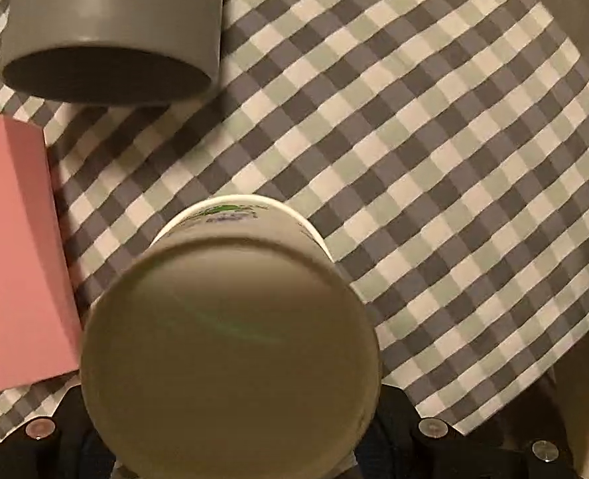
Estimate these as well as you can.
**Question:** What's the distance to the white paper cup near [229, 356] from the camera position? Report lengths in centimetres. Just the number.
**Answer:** 6.2

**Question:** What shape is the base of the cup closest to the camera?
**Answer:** The base of the cup is round.

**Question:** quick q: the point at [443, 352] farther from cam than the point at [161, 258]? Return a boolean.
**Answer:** true

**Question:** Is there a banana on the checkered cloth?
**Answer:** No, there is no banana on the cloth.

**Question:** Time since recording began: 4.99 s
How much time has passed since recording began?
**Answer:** 4.99 s have passed since recording began.

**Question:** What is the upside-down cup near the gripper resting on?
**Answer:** It is resting on a checkered cloth.

